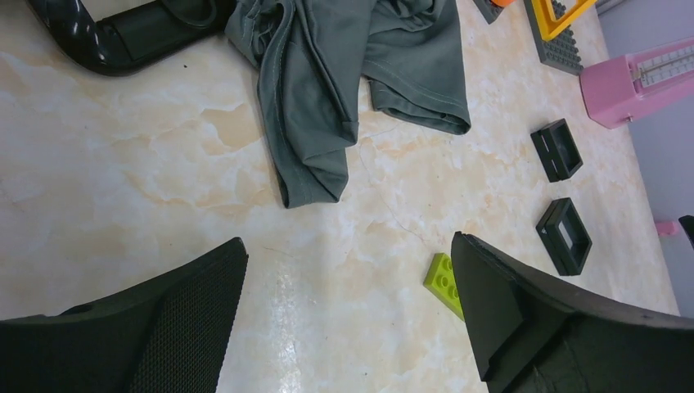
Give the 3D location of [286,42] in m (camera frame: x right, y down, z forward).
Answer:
(-0.044, -0.103, 0.235)

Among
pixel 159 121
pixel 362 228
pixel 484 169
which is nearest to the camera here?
pixel 159 121

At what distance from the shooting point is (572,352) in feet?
0.231

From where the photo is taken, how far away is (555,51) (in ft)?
1.762

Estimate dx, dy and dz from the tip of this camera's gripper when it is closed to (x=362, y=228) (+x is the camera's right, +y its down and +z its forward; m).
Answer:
(0.008, 0.004, 0.116)

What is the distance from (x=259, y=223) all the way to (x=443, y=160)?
19.3cm

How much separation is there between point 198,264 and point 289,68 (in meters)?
0.164

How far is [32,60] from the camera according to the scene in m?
0.172

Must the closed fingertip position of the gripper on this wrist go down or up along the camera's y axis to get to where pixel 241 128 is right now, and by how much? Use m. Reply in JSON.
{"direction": "up", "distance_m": 0.063}

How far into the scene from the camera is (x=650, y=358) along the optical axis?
0.052m

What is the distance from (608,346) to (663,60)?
0.674 meters

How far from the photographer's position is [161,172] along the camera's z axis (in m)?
0.194

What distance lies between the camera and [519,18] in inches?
20.31

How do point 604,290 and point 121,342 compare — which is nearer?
point 121,342

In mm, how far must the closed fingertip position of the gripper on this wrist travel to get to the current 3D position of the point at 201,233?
99

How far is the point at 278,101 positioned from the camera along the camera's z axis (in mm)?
235

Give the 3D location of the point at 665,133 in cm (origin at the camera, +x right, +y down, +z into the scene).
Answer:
(62.7, -12.5, 70.0)

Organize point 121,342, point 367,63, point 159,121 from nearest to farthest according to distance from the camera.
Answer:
point 121,342 < point 159,121 < point 367,63

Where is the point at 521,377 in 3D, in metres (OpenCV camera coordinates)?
(0.044, 0.047, 0.092)

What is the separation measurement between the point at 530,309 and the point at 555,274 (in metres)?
0.380

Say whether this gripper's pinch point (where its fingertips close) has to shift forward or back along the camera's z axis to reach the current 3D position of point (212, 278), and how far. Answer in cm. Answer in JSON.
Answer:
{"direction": "back", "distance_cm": 3.9}

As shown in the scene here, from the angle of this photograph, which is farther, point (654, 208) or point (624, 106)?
point (654, 208)

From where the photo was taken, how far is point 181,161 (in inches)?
7.92

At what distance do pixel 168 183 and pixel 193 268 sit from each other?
0.360ft

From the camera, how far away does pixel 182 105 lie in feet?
0.685

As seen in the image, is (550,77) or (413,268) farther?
(550,77)

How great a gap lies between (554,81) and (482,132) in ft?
0.815
